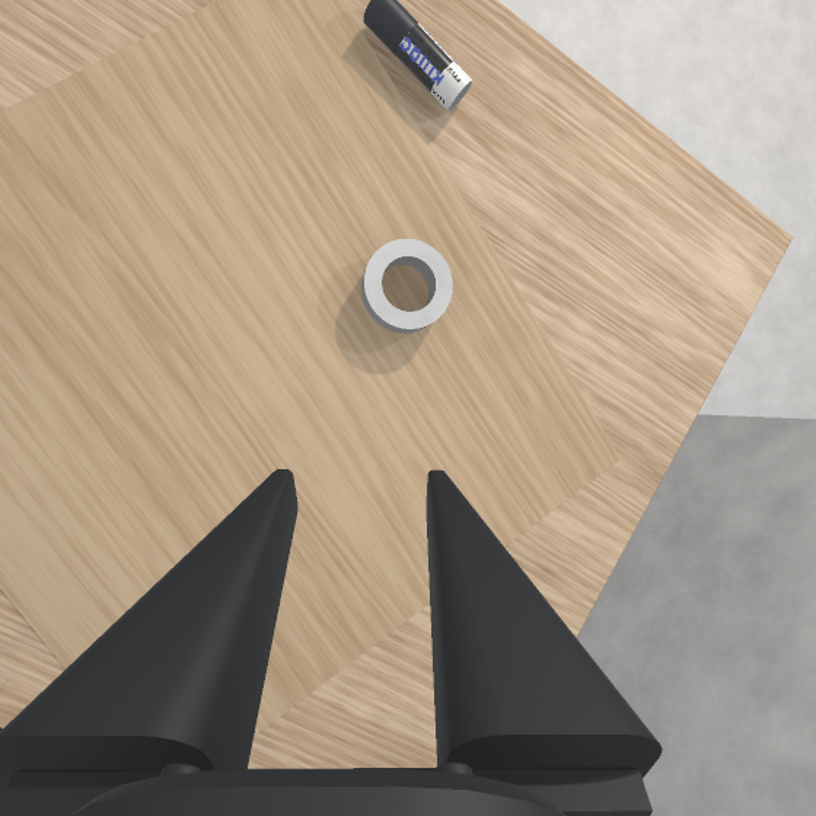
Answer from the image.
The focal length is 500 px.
Operator: What's the approach distance from the fingertips to the roll of tape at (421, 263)?
[A] 9.2 centimeters
[B] 19.5 centimeters
Robot: B
Operator: Does the roll of tape appear on the left or right relative to the tool tip?
[A] right
[B] left
Robot: A
Operator: Is the battery still farther away than 38 centimeters along the line the tool tip is pointing?
[A] No
[B] Yes
Robot: A
Operator: how far is the hand from the spot at (261, 453) at the finger tips
[A] 37.2 centimeters
[B] 18.0 centimeters
[C] 8.7 centimeters
[D] 77.0 centimeters
Robot: B
Operator: I need the approach-axis distance from the fingertips to the spot at (558, 442).
[A] 28.1 centimeters
[B] 15.8 centimeters
Robot: B
